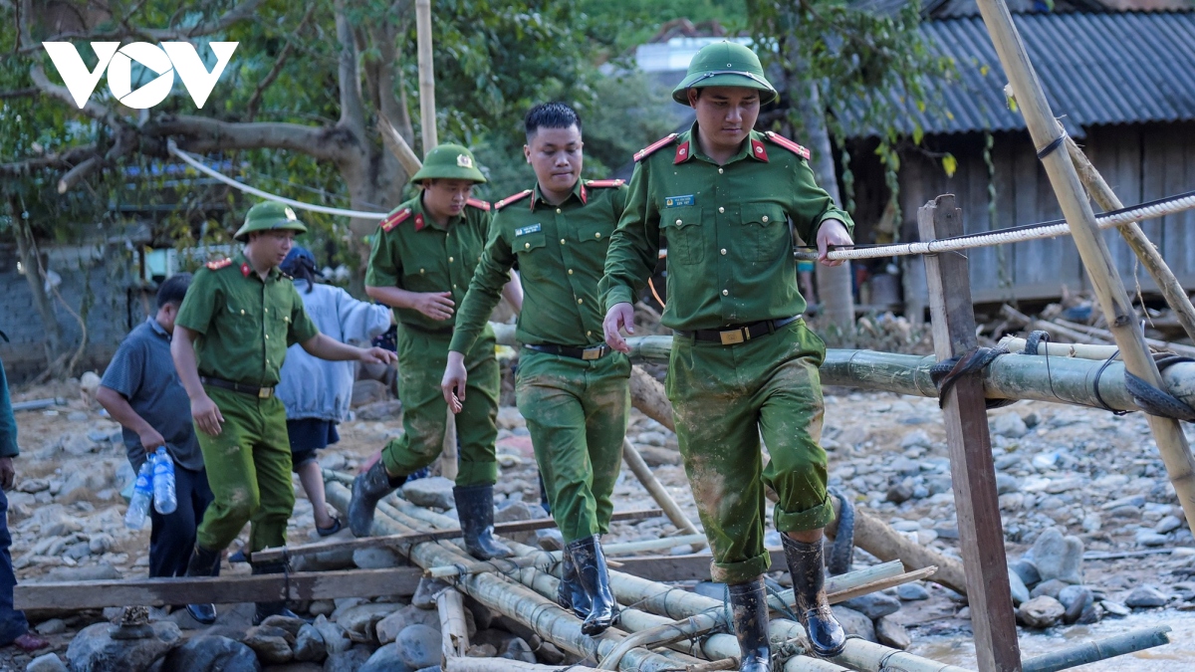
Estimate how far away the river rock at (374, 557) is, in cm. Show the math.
Opposite edges: (352, 558), (401, 557)
True size: about 25.4 cm
Apparent size = sqrt((401 - 352)^2 + (558 - 557)^2) = 49 px
Focal length: about 1170 px
Distance = focal length * true size / apparent size = 1170 * 25.4 / 49 = 606.5 cm
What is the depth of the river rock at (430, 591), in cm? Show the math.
Opposite edges: (436, 578), (422, 609)
True size: about 15.2 cm
Apparent size = sqrt((436 - 422)^2 + (609 - 578)^2) = 34 px
Distance = focal length * true size / apparent size = 1170 * 15.2 / 34 = 523.1 cm
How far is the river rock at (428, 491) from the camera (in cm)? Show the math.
Opposite edges: (401, 494), (453, 493)
True size: about 30.2 cm
Apparent size = sqrt((453 - 401)^2 + (494 - 493)^2) = 52 px
Distance = focal length * true size / apparent size = 1170 * 30.2 / 52 = 679.5 cm
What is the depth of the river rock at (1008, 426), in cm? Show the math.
Opposite edges: (993, 428), (1027, 428)
True size: about 27.2 cm
Apparent size = 1027 - 993 = 34 px
Distance = focal length * true size / apparent size = 1170 * 27.2 / 34 = 936.0 cm
